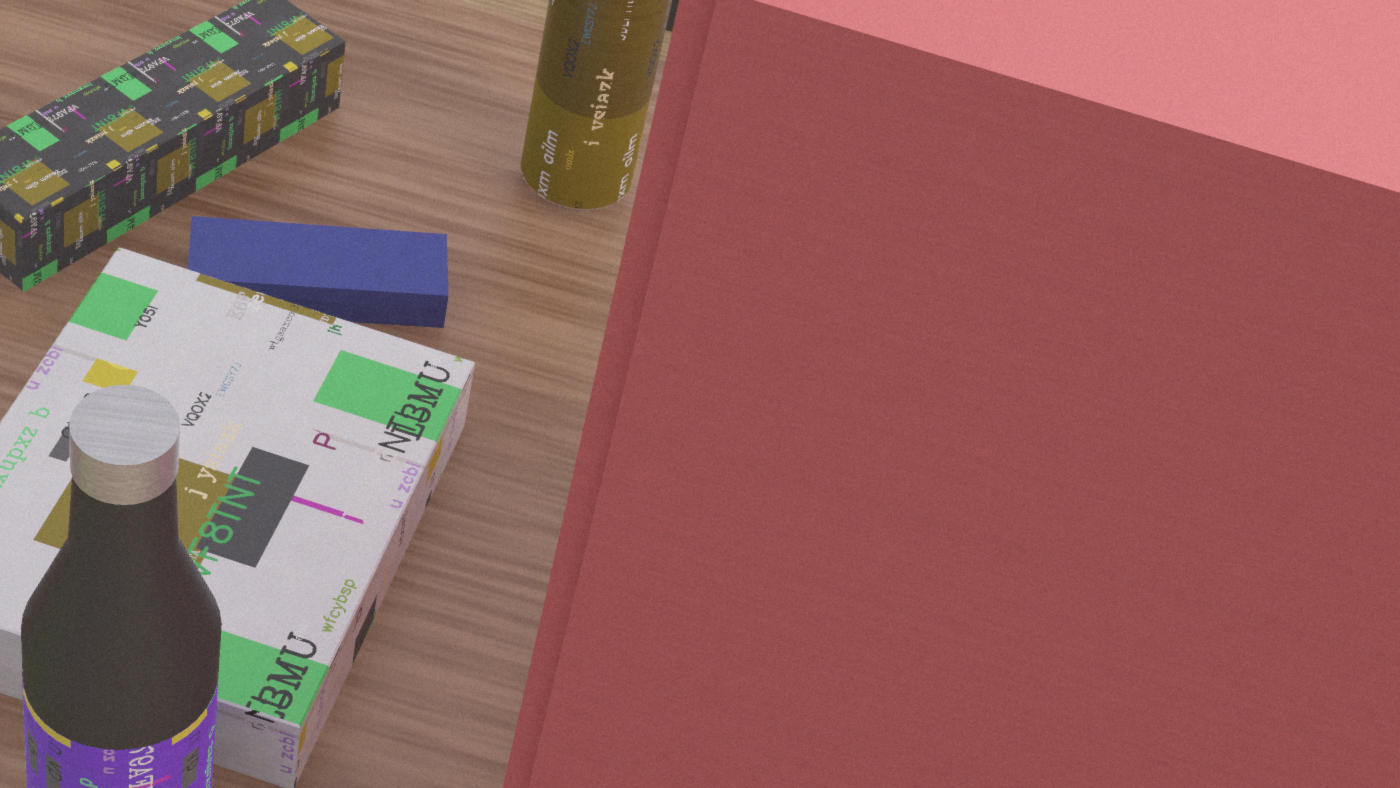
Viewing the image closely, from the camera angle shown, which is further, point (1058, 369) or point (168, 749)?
point (168, 749)

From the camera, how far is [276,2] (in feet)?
3.57

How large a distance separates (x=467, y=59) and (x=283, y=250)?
18.7cm

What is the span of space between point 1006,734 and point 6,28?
66.1cm

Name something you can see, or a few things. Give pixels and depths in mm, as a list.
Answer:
- bottle (121, 616): 684 mm

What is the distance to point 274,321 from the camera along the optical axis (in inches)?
37.42

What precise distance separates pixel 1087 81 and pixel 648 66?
539 millimetres

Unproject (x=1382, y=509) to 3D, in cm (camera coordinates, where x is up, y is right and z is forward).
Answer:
(-2.8, 16.7, 57.2)

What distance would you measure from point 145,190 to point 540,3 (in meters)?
1.51

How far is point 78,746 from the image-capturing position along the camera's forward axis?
0.71 metres

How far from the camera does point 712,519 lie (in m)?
0.63

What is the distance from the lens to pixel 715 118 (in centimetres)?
53.6

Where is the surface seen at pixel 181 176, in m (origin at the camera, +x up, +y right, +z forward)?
(0.096, -0.230, 1.035)

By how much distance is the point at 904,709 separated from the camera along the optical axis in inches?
26.25

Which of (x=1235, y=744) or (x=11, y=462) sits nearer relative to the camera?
(x=1235, y=744)

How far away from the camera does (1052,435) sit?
580 mm

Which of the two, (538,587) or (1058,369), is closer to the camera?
(1058,369)

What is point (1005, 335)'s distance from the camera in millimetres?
561
